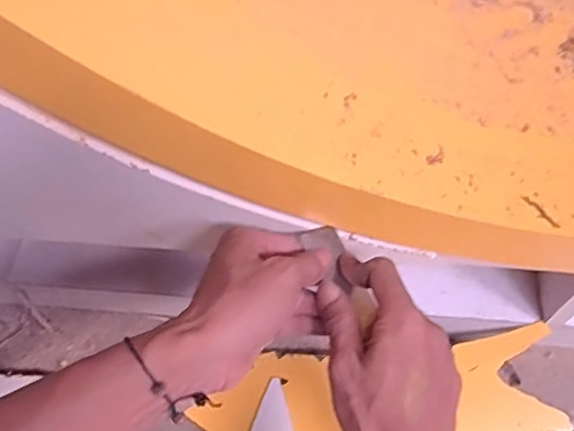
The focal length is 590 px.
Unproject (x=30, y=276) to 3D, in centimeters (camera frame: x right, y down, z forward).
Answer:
(-28.3, 6.8, 65.6)

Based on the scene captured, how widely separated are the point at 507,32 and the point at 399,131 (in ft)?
0.54

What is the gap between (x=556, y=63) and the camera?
49.0cm

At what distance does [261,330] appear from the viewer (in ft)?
1.15

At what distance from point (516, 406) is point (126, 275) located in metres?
0.43

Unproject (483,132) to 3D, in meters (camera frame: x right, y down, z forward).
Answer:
(0.147, -0.062, 0.443)

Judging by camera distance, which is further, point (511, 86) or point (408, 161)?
point (511, 86)

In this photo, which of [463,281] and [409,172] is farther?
[463,281]

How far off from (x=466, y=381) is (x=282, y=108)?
1.240 ft

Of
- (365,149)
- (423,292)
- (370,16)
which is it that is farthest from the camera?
(423,292)

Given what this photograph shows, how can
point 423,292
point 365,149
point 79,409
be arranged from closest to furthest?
point 79,409 → point 365,149 → point 423,292

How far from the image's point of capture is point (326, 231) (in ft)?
1.48

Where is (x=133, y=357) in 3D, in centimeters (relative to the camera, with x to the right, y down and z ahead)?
(-8.2, 7.6, 31.8)

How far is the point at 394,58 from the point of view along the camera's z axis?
455 mm

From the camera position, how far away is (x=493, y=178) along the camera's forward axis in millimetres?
425

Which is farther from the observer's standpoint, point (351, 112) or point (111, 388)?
point (351, 112)

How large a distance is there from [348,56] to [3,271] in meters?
0.44

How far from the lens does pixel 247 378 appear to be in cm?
64.5

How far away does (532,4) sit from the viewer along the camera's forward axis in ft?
1.71

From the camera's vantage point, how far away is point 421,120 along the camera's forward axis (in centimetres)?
43.3

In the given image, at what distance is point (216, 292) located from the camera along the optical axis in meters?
0.35

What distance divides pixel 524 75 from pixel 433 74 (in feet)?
0.26

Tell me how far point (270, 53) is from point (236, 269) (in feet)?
0.50
